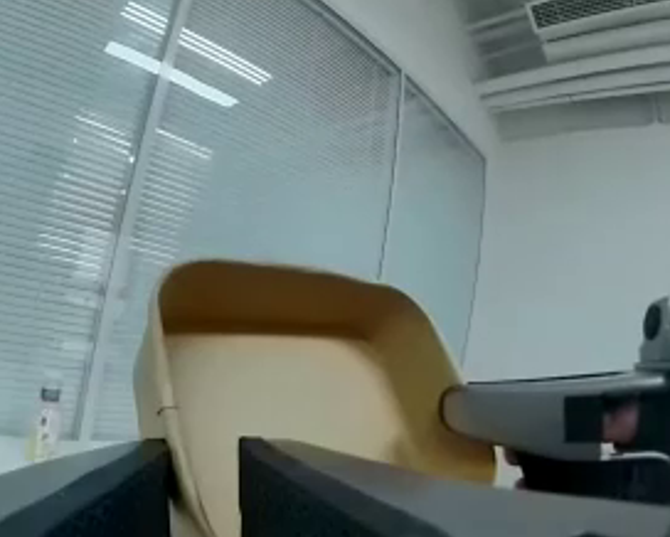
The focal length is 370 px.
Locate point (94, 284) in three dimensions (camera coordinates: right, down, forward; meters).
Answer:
(-0.559, 0.042, 0.752)

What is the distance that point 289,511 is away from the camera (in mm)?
88

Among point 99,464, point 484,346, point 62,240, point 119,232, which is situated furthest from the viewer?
point 484,346

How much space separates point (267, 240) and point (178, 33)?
0.68 metres

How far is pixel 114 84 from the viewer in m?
0.76

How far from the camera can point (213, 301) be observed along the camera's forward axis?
0.520ft

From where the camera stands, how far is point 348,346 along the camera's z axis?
0.714 feet

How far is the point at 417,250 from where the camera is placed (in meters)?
1.89

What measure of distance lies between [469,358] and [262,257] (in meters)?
1.73

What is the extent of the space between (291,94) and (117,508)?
134.3 cm

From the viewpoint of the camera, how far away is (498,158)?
2.77m

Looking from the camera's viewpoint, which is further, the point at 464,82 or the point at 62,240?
the point at 464,82

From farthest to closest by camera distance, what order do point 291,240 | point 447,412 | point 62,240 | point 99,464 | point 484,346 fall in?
point 484,346
point 291,240
point 62,240
point 447,412
point 99,464

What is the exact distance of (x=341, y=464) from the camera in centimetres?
9.7

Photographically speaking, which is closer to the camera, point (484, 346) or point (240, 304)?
point (240, 304)

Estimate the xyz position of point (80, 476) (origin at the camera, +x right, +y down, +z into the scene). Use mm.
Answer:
(-55, 51, 66)

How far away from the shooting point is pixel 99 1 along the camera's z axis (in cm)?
70.0

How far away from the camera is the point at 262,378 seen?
0.17m

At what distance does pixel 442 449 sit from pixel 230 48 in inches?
47.26

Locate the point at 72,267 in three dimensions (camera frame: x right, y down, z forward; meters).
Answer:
(-0.593, -0.001, 0.707)

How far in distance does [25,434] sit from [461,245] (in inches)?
89.47

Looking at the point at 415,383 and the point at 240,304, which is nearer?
the point at 240,304

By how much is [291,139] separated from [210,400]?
1204 millimetres
